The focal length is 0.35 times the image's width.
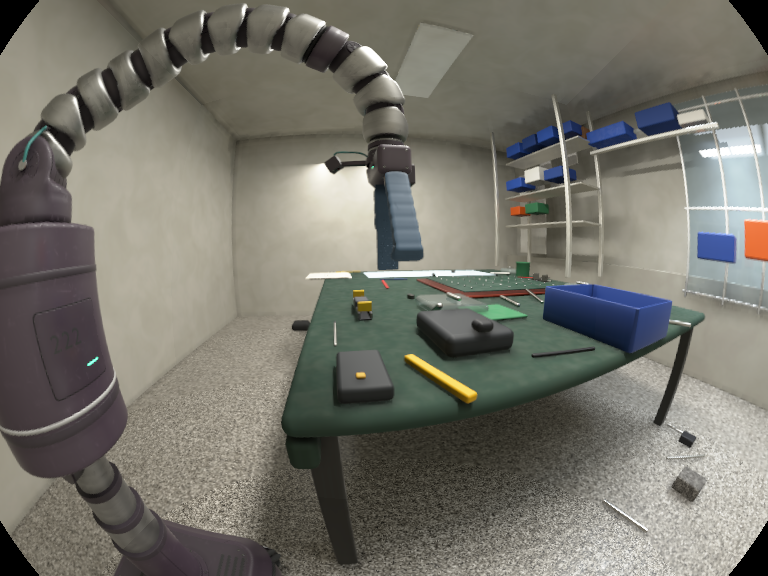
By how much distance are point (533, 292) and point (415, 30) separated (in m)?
2.157

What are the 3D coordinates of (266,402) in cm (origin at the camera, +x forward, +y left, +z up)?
(160.5, 79.7, -77.7)

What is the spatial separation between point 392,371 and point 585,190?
3070 mm

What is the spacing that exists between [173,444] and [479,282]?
7.067 ft

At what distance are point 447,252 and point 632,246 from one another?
2.783m

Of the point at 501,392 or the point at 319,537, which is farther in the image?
the point at 319,537

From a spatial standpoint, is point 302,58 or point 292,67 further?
point 292,67

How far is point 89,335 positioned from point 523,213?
4008 millimetres

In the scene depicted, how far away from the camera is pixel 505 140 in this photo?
3.632 meters

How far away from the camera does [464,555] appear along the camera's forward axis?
1.896 feet

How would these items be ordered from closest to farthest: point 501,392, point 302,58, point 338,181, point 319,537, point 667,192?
point 302,58 → point 501,392 → point 319,537 → point 667,192 → point 338,181

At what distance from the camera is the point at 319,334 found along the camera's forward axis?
817 millimetres

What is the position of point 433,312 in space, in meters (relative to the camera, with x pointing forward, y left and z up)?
(0.841, -0.156, -0.077)

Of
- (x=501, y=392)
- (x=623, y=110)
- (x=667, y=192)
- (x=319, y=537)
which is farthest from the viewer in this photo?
(x=623, y=110)

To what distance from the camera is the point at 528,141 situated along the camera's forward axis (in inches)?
110.55

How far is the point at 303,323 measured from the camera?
319.4 cm

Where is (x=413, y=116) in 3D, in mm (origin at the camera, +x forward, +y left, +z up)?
(3113, -395, 2298)

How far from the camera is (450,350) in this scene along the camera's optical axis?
614 millimetres

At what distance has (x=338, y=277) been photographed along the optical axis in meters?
2.234

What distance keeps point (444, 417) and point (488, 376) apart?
0.503 feet

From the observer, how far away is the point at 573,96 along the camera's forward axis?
194.5cm

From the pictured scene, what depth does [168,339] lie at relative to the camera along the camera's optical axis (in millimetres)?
1896
